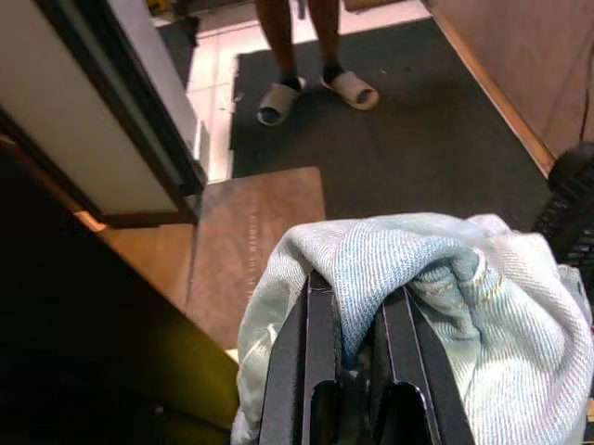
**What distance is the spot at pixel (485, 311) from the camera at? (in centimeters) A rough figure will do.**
10 centimeters

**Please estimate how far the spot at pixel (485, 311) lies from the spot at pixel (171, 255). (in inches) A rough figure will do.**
39 inches

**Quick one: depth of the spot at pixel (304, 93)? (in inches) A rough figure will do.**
52 inches

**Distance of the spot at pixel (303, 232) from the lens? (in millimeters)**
119 millimeters

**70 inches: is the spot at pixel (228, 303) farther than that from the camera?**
No

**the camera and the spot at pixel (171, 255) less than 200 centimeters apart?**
Yes

